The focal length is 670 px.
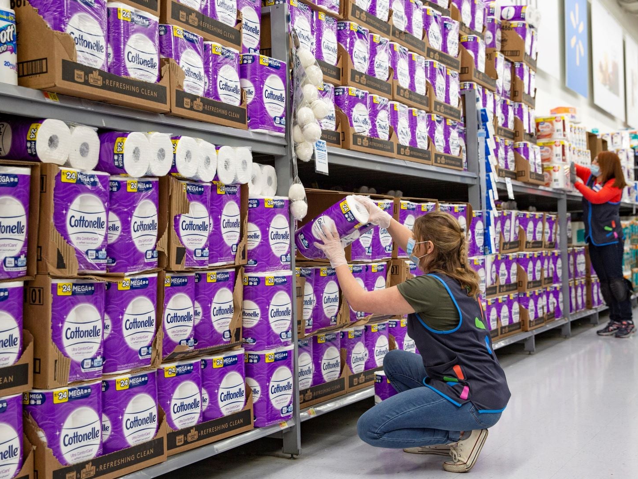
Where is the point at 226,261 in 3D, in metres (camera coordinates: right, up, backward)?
(-0.33, -0.08, -2.40)

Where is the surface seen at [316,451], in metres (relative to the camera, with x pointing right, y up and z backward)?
(-0.01, -0.92, -2.90)

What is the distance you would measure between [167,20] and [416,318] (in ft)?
4.71

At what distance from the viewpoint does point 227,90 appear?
2.46 meters

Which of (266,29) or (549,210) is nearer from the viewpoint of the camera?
(266,29)

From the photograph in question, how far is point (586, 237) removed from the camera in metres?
6.59

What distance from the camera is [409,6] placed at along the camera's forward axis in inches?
152

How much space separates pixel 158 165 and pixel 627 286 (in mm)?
5498

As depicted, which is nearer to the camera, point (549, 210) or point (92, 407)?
point (92, 407)

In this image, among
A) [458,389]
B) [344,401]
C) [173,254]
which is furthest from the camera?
[344,401]

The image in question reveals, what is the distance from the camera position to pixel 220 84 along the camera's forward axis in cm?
243

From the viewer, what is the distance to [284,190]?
2.80 m

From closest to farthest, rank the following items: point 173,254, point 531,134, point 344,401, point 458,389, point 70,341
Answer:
point 70,341, point 173,254, point 458,389, point 344,401, point 531,134

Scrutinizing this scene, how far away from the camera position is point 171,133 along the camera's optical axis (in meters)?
2.25

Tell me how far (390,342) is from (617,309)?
11.9 ft

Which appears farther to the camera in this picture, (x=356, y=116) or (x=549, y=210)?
(x=549, y=210)

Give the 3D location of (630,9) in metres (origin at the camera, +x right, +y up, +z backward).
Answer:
(6.63, 4.91, -14.56)

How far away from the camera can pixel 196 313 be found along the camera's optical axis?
2.29 meters

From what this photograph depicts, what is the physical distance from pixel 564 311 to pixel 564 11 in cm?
540

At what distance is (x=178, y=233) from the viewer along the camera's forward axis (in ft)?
7.12

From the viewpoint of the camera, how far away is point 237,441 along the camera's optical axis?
242cm

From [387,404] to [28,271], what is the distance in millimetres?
1429

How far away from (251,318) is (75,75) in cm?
115
